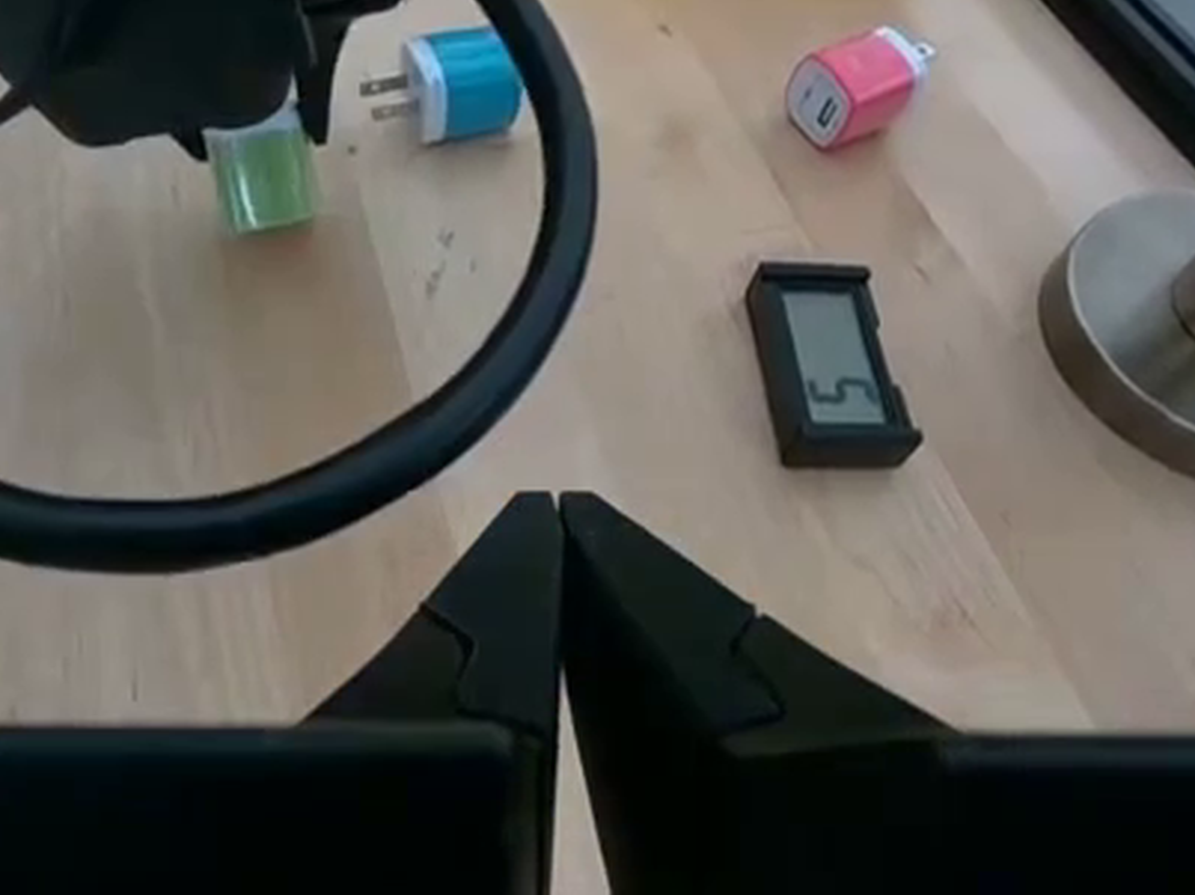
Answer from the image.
What's the grasp width for the pink charger at (857,87)?
3.4 cm
Seen from the camera, which is farther off, the pink charger at (857,87) or the small black digital display at (833,361)?
the pink charger
